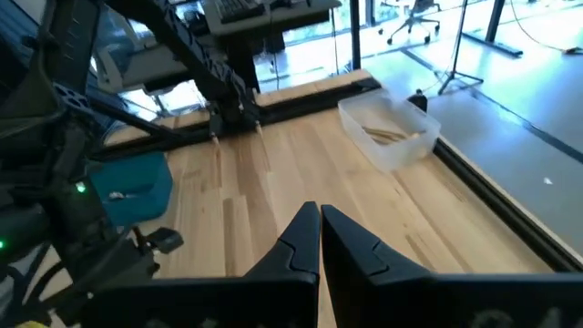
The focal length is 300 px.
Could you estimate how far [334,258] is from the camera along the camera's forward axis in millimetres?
80

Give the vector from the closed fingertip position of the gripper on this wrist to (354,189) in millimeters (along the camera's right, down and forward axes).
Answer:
(90, 24, 412)

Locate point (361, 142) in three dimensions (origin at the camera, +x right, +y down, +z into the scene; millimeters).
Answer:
(125, -43, 580)

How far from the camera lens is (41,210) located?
277 millimetres

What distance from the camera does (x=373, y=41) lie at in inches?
128.69

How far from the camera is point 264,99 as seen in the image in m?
0.826

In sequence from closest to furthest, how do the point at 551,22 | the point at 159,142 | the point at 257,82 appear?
the point at 159,142 → the point at 257,82 → the point at 551,22

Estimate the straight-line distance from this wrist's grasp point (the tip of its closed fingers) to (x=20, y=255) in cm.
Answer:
30.6

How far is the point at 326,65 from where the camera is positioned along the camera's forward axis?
3.009 metres

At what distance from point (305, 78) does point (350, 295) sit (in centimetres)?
289.3

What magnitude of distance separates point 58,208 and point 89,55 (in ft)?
0.562

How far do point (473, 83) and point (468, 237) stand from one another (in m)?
2.399

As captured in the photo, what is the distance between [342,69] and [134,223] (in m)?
2.677

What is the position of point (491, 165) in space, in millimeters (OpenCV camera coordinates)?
(1104, 4, 1674)

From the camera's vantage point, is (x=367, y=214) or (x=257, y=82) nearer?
(x=367, y=214)

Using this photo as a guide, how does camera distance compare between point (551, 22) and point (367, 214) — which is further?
point (551, 22)

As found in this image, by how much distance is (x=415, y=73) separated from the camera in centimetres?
264.9

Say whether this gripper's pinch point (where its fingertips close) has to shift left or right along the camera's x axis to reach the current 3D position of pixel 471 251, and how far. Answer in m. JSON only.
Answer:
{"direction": "right", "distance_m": 0.224}

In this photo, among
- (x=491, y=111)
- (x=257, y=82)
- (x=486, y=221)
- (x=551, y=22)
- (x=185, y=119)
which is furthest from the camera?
(x=551, y=22)

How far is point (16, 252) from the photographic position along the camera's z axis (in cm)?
25.7

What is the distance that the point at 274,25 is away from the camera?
0.977 meters

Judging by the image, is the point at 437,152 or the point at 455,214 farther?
the point at 437,152

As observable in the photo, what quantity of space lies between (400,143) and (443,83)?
2277 mm

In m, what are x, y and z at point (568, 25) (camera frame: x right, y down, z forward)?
(2.593, -1.327, 2.814)

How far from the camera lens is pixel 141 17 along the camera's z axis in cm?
43.3

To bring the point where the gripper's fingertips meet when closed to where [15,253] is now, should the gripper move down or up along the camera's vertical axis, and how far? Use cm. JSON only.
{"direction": "down", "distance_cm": 5.9}

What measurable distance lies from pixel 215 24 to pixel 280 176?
0.712 meters
